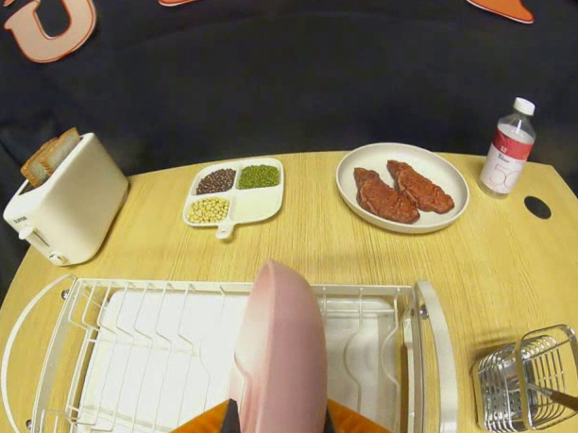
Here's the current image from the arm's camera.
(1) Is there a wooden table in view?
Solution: yes
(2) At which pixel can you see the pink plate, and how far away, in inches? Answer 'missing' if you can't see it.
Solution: <279, 379>, 4 inches
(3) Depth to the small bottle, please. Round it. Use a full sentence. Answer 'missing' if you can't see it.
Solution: Seen from the camera, the small bottle lies at a depth of 14 inches.
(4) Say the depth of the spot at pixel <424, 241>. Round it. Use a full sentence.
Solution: From the viewpoint of this photo, the spot at pixel <424, 241> is 15 inches away.
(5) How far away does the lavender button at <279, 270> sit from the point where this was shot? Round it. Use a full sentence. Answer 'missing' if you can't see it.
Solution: missing
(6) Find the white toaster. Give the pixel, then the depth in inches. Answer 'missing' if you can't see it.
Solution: <69, 200>, 14 inches
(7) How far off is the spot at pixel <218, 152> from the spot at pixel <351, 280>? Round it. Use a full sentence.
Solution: The actual distance between the spot at pixel <351, 280> and the spot at pixel <218, 152> is close to 18 inches.
